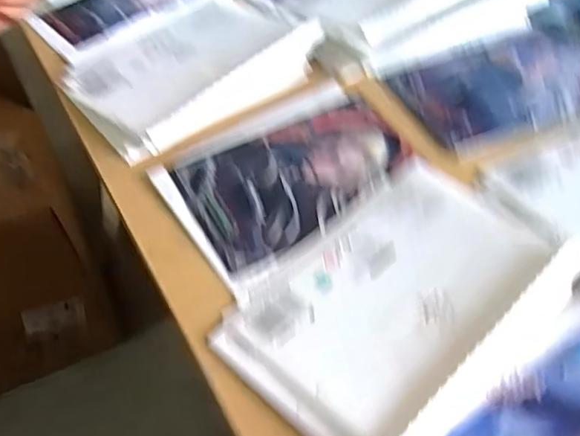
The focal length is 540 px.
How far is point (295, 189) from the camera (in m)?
0.386
